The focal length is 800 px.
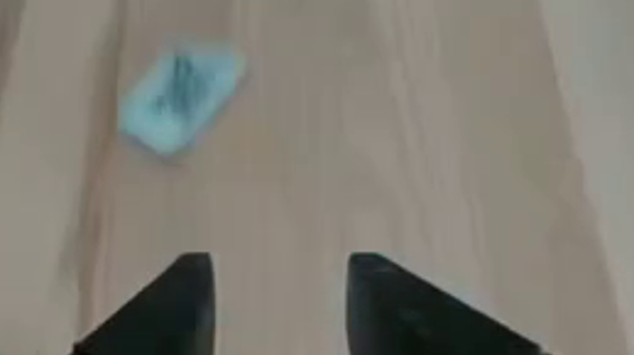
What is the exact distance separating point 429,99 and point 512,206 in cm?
5.6

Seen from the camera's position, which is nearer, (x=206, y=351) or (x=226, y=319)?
(x=206, y=351)

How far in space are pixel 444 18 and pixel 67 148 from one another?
0.176m

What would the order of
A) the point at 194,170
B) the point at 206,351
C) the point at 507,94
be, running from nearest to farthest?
the point at 206,351 → the point at 194,170 → the point at 507,94

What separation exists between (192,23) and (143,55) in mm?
28

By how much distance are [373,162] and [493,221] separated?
0.050m

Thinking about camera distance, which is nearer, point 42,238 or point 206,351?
point 206,351

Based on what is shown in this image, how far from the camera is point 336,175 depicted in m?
0.312

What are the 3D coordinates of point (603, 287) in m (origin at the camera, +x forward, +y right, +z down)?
(0.301, 0.101, 0.039)

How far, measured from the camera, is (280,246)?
294mm

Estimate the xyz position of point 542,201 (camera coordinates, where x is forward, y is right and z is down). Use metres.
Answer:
(0.318, 0.084, 0.009)

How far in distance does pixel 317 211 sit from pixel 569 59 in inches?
5.40

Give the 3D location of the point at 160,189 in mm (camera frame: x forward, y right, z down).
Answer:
(299, -61, 5)

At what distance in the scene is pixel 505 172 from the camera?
1.058ft

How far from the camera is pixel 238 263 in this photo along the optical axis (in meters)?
0.288

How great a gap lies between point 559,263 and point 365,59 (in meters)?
0.113

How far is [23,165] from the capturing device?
29.8 cm

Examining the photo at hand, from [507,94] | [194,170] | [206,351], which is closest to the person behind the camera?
[206,351]

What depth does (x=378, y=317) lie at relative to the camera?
0.302 feet

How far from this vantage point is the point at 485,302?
29.2 centimetres

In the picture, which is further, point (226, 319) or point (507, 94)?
point (507, 94)

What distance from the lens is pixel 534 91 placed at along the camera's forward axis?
0.346 metres

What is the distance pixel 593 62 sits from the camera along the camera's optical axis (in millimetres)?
359
